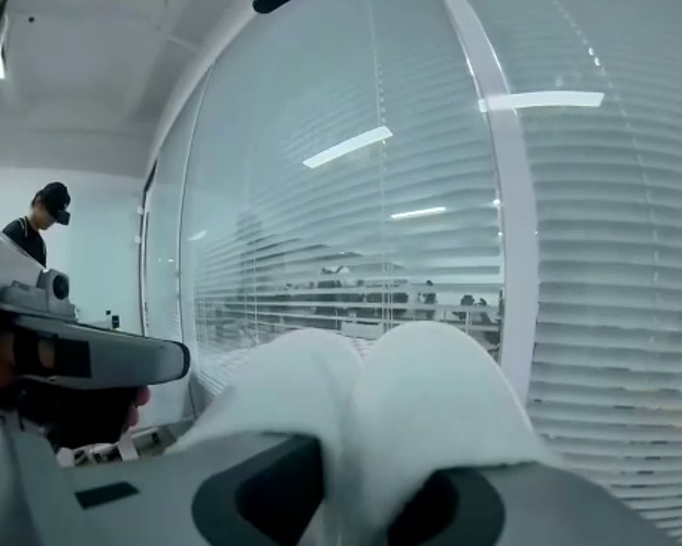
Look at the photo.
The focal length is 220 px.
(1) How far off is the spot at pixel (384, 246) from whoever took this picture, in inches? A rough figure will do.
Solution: 13 in
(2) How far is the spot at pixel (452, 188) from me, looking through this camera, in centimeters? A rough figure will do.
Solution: 26 cm
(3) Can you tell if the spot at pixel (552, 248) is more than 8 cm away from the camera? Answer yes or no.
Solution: yes
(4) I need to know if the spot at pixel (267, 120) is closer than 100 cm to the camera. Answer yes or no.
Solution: yes
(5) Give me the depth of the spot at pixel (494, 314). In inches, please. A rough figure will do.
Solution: 9 in
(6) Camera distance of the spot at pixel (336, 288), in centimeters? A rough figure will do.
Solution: 37 cm
